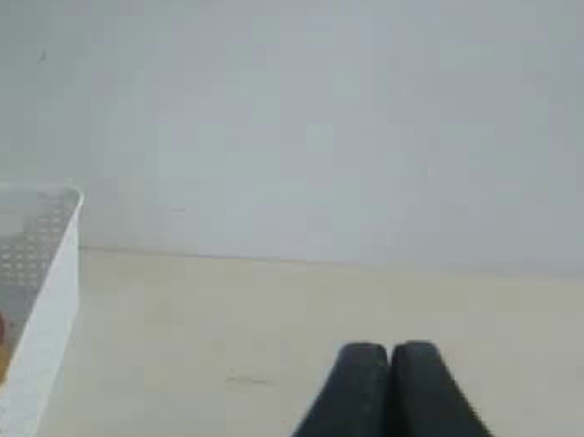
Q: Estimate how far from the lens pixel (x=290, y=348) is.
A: 60.5cm.
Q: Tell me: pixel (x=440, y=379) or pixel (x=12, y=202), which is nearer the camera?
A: Pixel (x=440, y=379).
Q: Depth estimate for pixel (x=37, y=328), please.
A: 51.2cm.
